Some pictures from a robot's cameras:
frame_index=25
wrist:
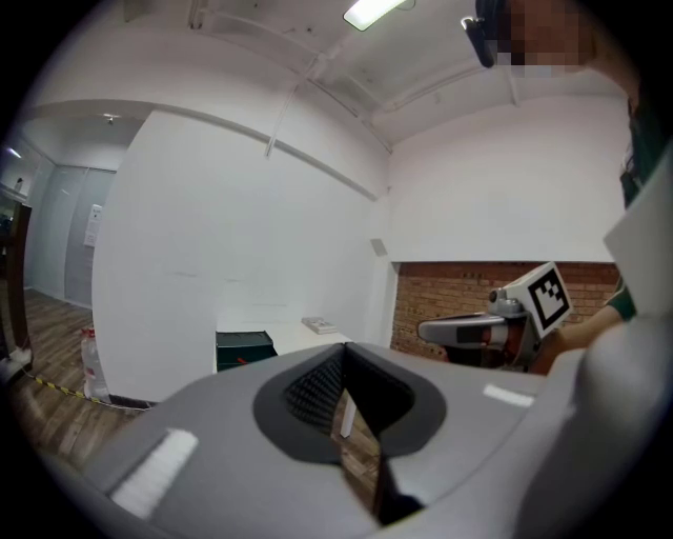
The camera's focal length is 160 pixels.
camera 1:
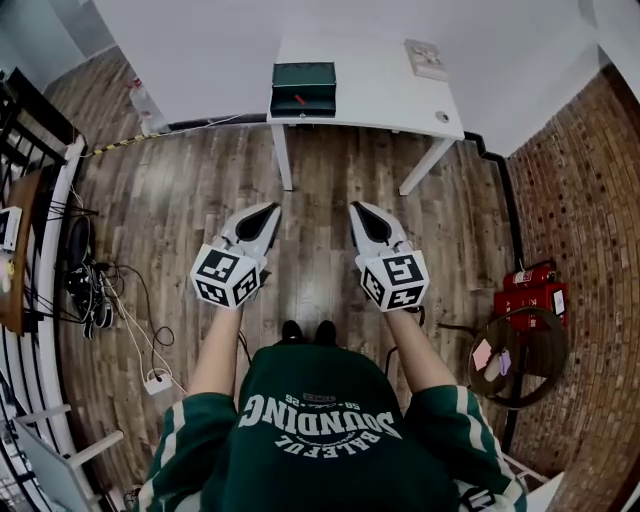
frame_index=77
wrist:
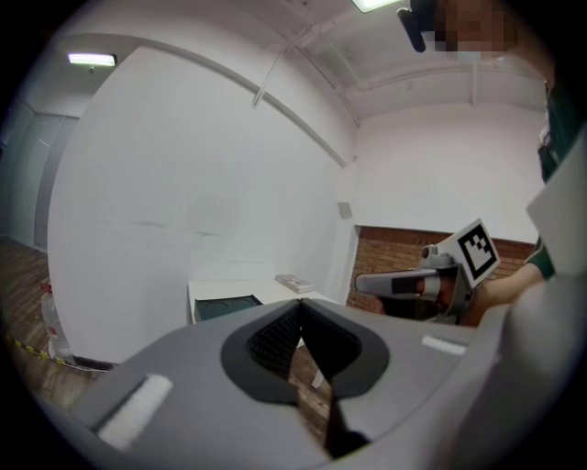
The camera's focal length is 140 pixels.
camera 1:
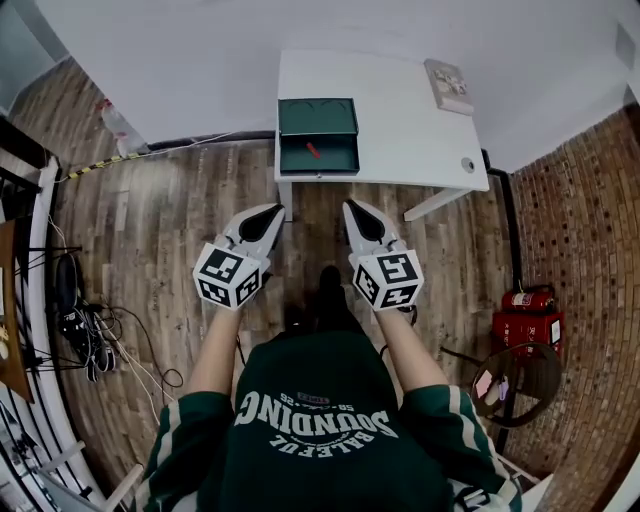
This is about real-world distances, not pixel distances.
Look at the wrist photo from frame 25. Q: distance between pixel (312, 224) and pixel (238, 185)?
They're about 0.62 metres apart.

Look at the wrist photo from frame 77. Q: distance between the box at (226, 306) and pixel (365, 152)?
The distance is about 2.10 metres.

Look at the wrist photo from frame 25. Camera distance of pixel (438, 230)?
1.31 metres, roughly.

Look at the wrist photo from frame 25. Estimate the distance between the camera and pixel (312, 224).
Somewhere near 1.25 metres.

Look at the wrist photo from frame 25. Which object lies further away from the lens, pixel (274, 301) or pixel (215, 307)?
Probably pixel (274, 301).

